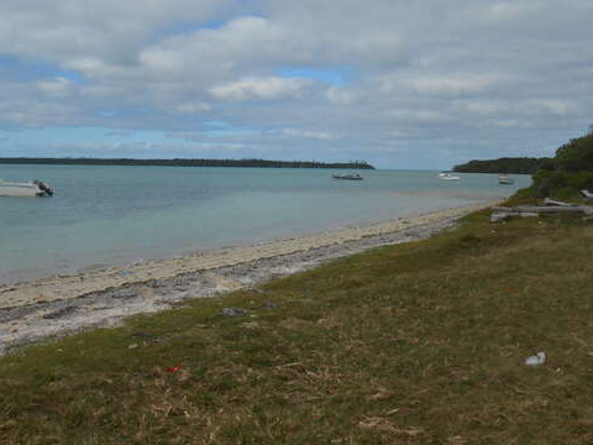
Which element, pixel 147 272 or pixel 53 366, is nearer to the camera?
pixel 53 366

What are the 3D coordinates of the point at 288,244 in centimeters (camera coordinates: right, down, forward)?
(-40, 105, 2712)

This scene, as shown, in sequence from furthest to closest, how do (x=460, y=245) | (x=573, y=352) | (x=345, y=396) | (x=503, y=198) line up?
1. (x=503, y=198)
2. (x=460, y=245)
3. (x=573, y=352)
4. (x=345, y=396)

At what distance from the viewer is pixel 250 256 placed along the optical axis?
22692mm

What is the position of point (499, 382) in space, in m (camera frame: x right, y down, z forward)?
(2.34, 1.85, 6.63)

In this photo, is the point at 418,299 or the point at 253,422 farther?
the point at 418,299

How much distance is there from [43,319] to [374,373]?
24.7 ft

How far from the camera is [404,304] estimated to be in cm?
1039

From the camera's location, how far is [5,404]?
19.2 ft

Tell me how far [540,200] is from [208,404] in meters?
28.3

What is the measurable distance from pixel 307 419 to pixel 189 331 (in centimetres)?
339

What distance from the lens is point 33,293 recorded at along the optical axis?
1558 centimetres

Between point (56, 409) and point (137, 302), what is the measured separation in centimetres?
687

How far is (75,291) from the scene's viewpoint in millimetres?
15699

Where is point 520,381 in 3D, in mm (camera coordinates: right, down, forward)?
(2583, 1836, 6646)

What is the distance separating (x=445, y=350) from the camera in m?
7.81

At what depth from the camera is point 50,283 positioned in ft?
57.1

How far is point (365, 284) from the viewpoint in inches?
493

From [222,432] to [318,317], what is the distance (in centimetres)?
449

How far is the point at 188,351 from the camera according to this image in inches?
302

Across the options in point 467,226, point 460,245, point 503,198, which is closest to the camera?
point 460,245

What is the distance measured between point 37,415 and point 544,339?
667 centimetres

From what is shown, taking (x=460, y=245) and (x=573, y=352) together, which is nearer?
(x=573, y=352)
